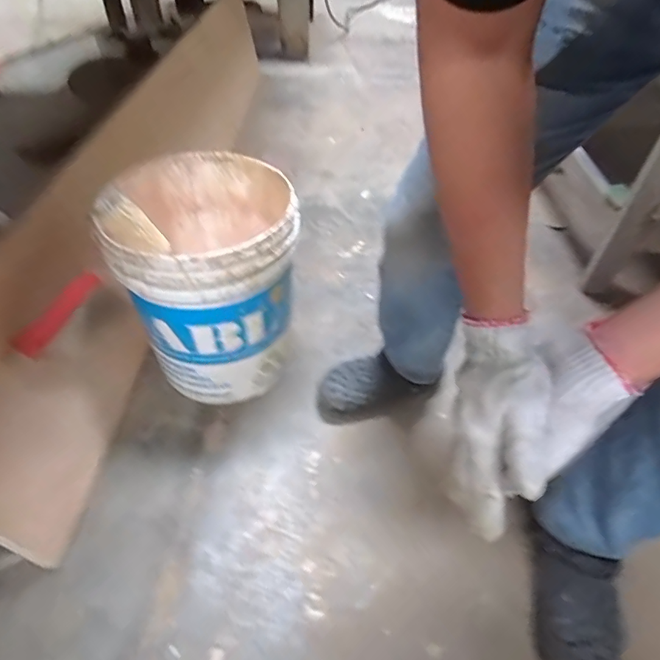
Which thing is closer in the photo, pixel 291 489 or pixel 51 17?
pixel 291 489

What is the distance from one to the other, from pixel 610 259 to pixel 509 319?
2.883ft

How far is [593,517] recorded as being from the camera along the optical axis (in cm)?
58.1

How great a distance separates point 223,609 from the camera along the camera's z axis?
65.0cm

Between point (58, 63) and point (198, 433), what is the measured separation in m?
2.144

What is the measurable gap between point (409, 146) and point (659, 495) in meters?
1.403

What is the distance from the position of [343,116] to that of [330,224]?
2.383ft

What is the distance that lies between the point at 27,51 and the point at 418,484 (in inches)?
93.85

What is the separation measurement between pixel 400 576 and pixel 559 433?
1.543ft

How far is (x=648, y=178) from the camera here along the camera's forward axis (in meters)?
0.900

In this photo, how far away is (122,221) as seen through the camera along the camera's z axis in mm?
689

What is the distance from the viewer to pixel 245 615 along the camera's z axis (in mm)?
650

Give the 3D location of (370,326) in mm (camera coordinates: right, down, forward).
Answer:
(89, -9, 1013)

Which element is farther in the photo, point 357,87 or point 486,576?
point 357,87

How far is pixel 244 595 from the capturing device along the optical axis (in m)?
0.662

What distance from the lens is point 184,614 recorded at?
643 mm

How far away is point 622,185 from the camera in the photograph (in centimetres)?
104.2

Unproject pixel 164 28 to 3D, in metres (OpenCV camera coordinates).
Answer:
(-0.683, -1.239, 1.901)

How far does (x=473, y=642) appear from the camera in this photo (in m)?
0.634

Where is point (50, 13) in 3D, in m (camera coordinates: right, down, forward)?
(-1.241, -1.409, 2.054)

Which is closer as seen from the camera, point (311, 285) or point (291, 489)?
point (291, 489)

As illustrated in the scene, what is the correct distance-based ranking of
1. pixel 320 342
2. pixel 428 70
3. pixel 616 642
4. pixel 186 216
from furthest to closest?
pixel 320 342
pixel 186 216
pixel 616 642
pixel 428 70

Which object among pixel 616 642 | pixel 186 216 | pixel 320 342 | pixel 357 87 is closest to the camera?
pixel 616 642
